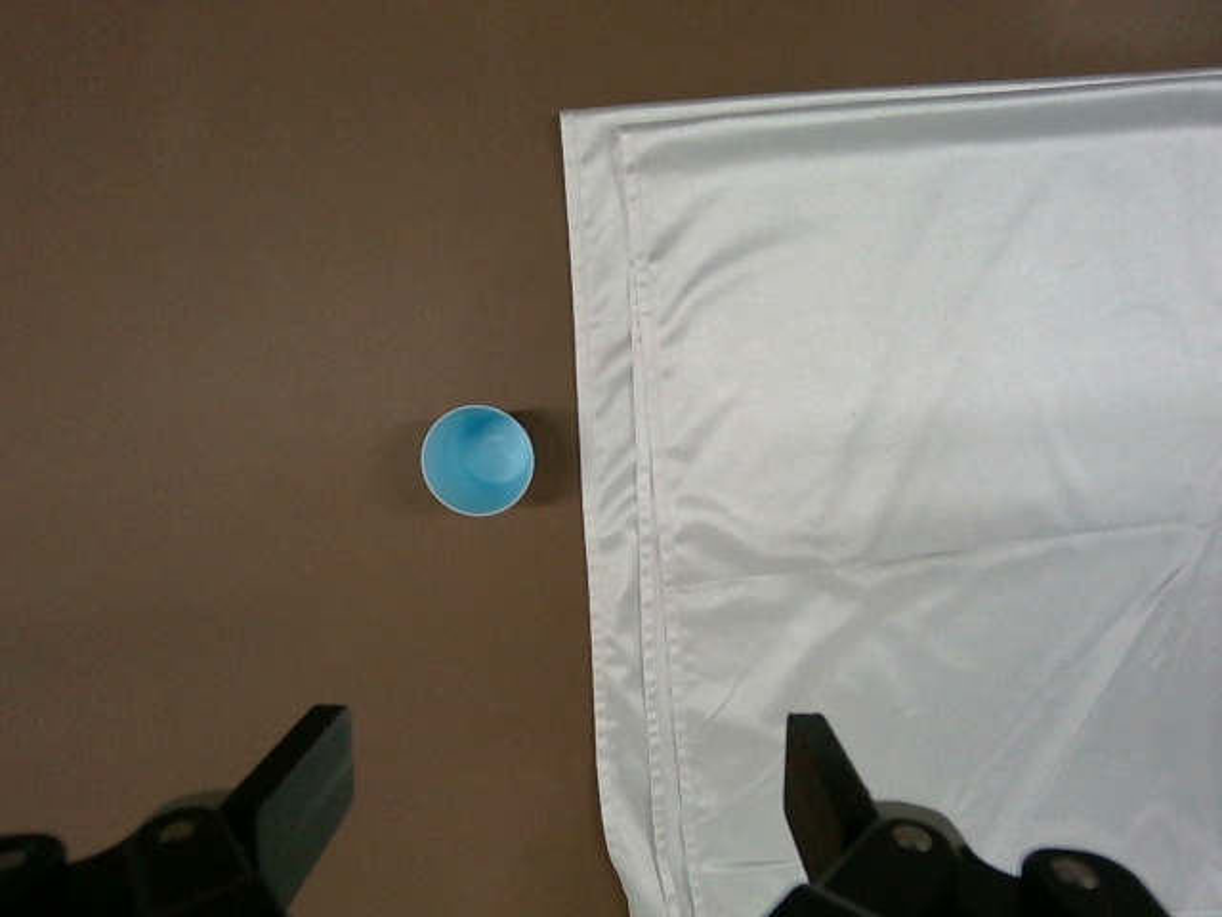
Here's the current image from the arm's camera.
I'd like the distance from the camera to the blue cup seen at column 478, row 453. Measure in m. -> The depth is 0.587m.
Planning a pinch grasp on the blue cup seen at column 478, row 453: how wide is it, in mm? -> Best guess: 87mm.
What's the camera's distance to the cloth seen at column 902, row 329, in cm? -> 57.6cm.
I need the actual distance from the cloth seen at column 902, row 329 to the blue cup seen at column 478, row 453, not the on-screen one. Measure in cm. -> Roughly 34.6cm.
